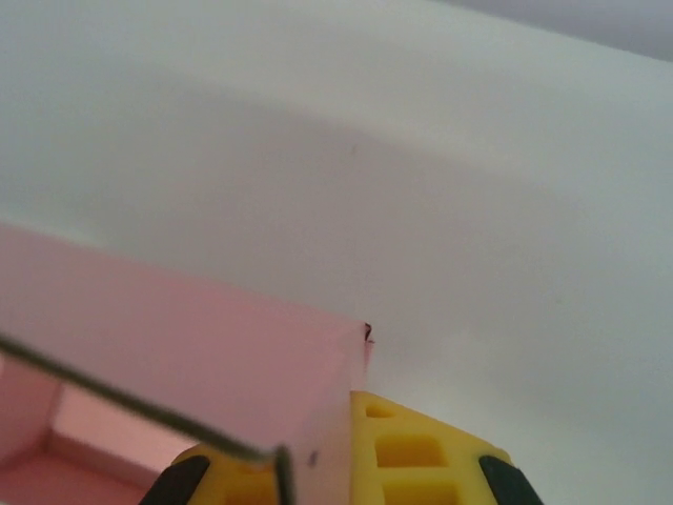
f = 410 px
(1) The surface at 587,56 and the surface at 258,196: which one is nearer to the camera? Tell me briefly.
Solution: The surface at 258,196, it seems.
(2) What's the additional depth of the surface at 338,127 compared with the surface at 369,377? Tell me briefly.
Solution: Around 6.5 centimetres, I think.
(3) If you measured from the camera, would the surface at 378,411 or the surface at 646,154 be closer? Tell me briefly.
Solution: The surface at 378,411 sits closer.
